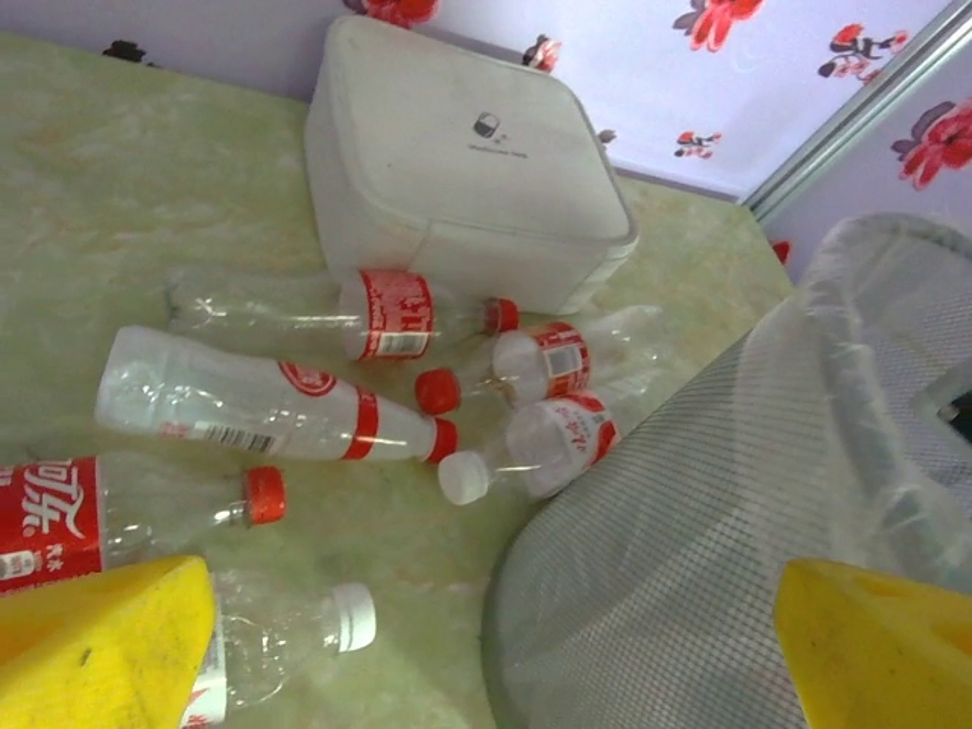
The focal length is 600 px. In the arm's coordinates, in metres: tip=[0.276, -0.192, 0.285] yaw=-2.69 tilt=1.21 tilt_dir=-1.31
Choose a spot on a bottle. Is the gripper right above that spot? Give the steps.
Bottle: at (170, 386)
Where the gripper would land: (246, 724)
Gap right in the picture ≈ -0.080 m
Gap up in the picture ≈ 0.137 m
Picture right, in the arm's axes = (cos(yaw), sin(yaw)) = (cos(-2.69), sin(-2.69)) = (-0.900, -0.436)
Picture up, in the arm's axes = (-sin(yaw), cos(yaw)) = (0.436, -0.900)
Move = gap right × picture right + gap up × picture up = -0.080 × (-0.900, -0.436) + 0.137 × (0.436, -0.900) = (0.132, -0.088) m
Target = tip + move = (0.276, -0.192) + (0.132, -0.088) = (0.408, -0.280) m
Distance to move = √(0.132² + (-0.088)²) = 0.159 m
Lined up (within 0.02 m)? 0.159 ≥ 0.02, so no
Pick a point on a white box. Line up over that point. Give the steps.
White box: at (460, 170)
Where the gripper would land: (246, 724)
Gap right in the picture ≈ 0.051 m
Gap up in the picture ≈ 0.351 m
Picture right, in the arm's axes = (cos(yaw), sin(yaw)) = (cos(-2.69), sin(-2.69)) = (-0.900, -0.436)
Picture up, in the arm's axes = (-sin(yaw), cos(yaw)) = (0.436, -0.900)
Move = gap right × picture right + gap up × picture up = 0.051 × (-0.900, -0.436) + 0.351 × (0.436, -0.900) = (0.107, -0.338) m
Target = tip + move = (0.276, -0.192) + (0.107, -0.338) = (0.383, -0.530) m
Distance to move = √(0.107² + (-0.338)²) = 0.355 m
Lined up before moving (within 0.02 m)? 0.355 ≥ 0.02, so no
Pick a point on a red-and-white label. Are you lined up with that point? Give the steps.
Red-and-white label: at (400, 296)
Where the gripper would land: (246, 724)
Gap right in the picture ≈ 0.028 m
Gap up in the picture ≈ 0.240 m
Picture right, in the arm's axes = (cos(yaw), sin(yaw)) = (cos(-2.69), sin(-2.69)) = (-0.900, -0.436)
Picture up, in the arm's axes = (-sin(yaw), cos(yaw)) = (0.436, -0.900)
Move = gap right × picture right + gap up × picture up = 0.028 × (-0.900, -0.436) + 0.240 × (0.436, -0.900) = (0.079, -0.228) m
Target = tip + move = (0.276, -0.192) + (0.079, -0.228) = (0.355, -0.420) m
Distance to move = √(0.079² + (-0.228)²) = 0.241 m
Lined up (within 0.02 m)? 0.241 ≥ 0.02, so no
